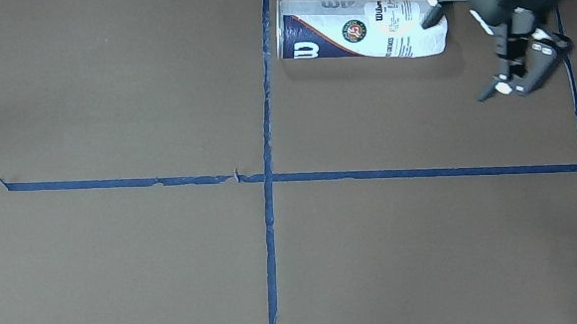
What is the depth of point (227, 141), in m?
0.850
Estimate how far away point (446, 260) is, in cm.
80.3
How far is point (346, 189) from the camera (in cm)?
83.1
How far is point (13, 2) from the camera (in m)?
0.918
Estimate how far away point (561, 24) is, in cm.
94.0
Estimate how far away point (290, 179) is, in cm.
83.4
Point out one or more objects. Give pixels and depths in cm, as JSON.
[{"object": "clear tennis ball can", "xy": [306, 29], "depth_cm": 84.3}]
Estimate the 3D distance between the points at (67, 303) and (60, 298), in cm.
1.0
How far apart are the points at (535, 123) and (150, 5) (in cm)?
53.1
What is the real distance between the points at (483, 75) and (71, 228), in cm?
55.0
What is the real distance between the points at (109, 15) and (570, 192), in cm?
63.5
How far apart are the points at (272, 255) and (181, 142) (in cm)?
18.0
